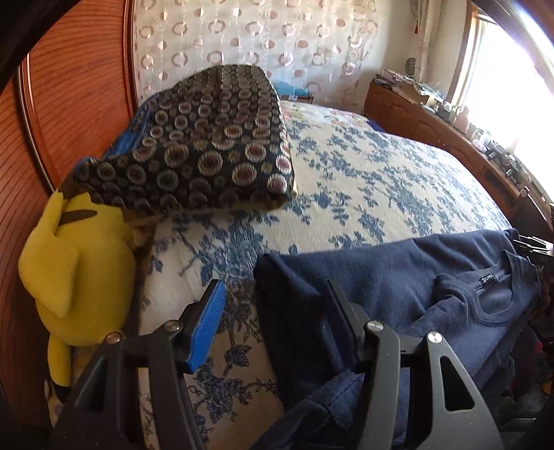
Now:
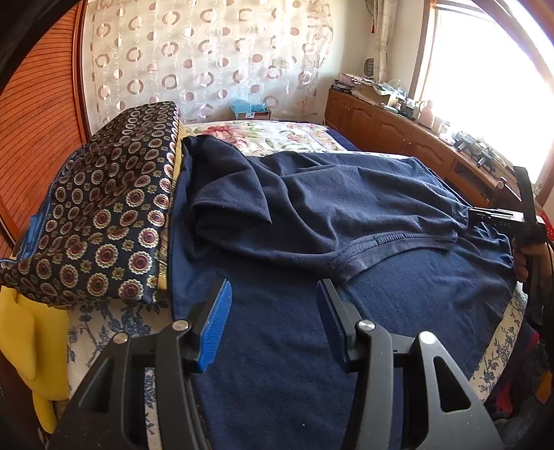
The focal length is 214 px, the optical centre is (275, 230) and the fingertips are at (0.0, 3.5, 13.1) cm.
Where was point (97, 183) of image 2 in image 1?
[204, 116]
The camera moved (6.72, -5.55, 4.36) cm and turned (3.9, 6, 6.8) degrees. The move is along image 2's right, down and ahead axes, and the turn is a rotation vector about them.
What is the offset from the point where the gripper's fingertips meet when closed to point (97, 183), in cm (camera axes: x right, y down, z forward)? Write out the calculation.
In image 1: (204, 116)
Lens distortion: too large to triangulate
Depth by eye ≈ 15.5 cm
Right of the camera ≈ -17.8 cm
Down from the camera ≈ -4.6 cm
From the fingertips = (right, down, depth) - fingertips = (-17.8, -4.6, 15.5) - (0.0, 3.5, 13.1) = (-17.8, -8.1, 2.4) cm
Between the fingers? no
